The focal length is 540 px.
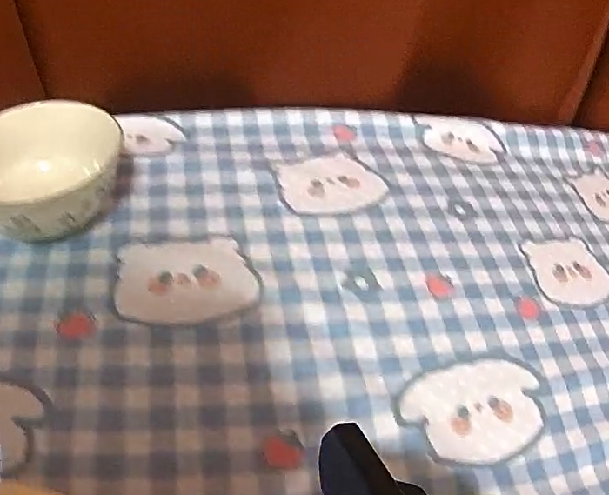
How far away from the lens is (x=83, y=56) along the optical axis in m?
0.433

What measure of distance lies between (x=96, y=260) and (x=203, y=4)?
241 millimetres

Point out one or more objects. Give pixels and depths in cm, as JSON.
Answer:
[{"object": "bench", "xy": [335, 304], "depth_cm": 36.9}]

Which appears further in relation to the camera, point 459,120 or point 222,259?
point 459,120

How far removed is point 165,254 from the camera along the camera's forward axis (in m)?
0.374

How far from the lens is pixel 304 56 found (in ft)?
1.619

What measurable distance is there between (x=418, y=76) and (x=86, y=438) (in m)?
0.462

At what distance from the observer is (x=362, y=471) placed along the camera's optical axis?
0.321 ft

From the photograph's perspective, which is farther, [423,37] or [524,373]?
[423,37]

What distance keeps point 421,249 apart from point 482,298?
63 millimetres

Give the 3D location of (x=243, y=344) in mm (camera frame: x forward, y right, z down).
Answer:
(334, -38, 61)

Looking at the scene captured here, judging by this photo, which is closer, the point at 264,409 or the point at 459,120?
the point at 264,409

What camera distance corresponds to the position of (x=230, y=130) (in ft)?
1.632

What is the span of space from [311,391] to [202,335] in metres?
0.078

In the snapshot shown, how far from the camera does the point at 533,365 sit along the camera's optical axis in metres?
0.363

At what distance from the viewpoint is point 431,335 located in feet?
1.200

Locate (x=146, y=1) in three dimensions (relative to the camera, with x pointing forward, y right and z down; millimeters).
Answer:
(409, -122, -213)

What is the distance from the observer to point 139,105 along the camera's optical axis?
49.3cm
